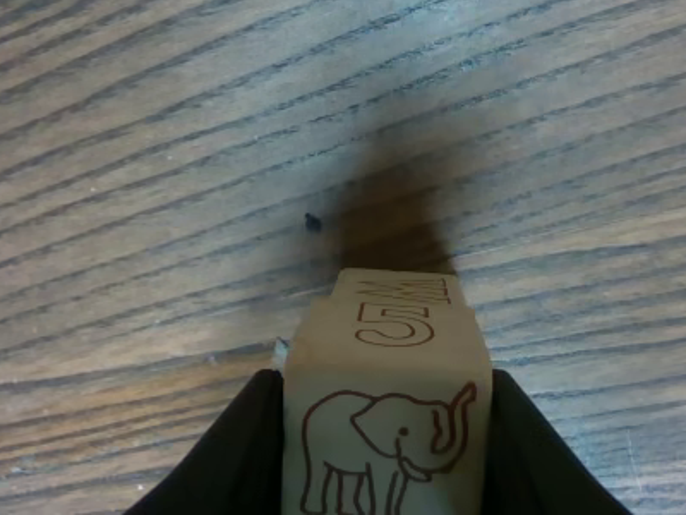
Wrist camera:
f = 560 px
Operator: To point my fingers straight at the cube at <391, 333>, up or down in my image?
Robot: Up in the wrist-cam view.
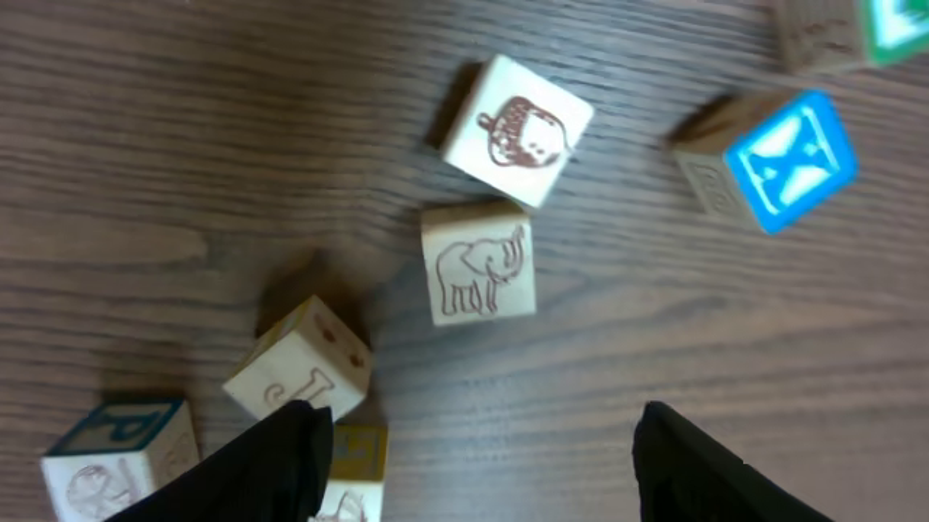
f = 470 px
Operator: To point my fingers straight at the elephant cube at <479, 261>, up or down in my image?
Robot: Up in the wrist-cam view.
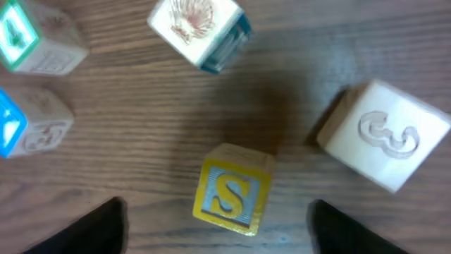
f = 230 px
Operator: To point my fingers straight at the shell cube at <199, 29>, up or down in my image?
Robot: Up in the wrist-cam view.
